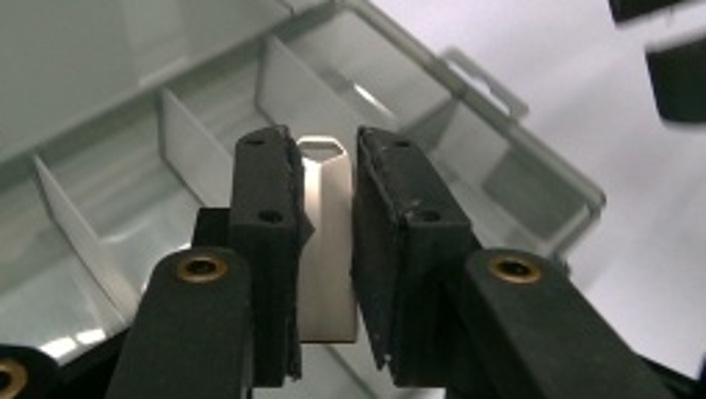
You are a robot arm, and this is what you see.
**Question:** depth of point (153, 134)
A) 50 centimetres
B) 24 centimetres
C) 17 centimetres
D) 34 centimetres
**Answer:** B)

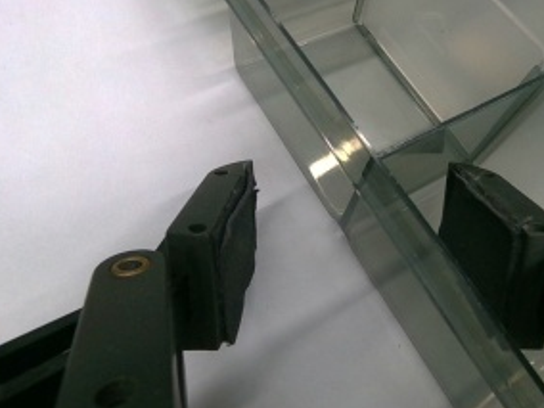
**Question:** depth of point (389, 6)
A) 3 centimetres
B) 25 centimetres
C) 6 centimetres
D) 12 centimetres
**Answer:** D)

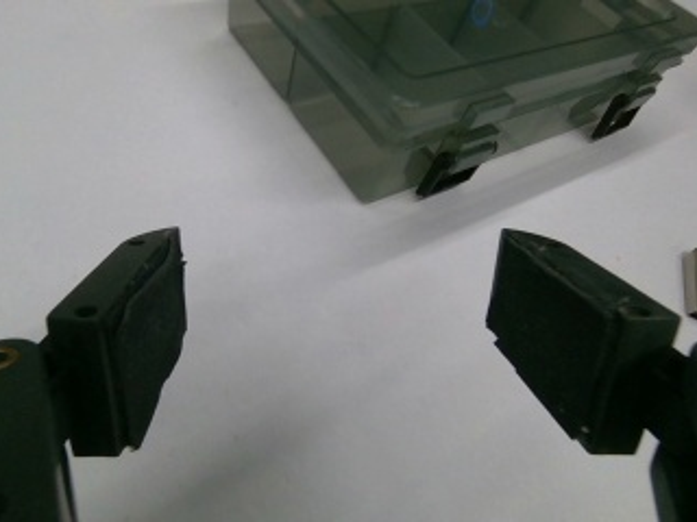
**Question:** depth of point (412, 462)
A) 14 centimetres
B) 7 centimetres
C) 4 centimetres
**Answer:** A)

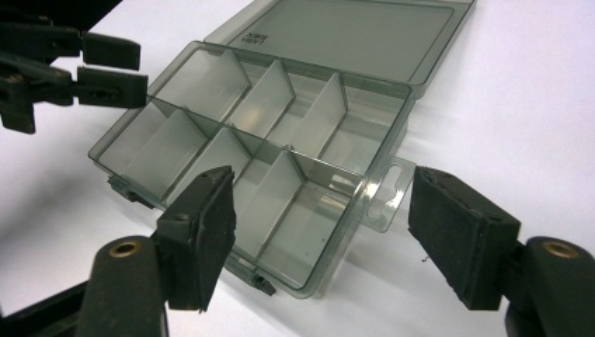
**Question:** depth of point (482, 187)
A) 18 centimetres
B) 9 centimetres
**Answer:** A)

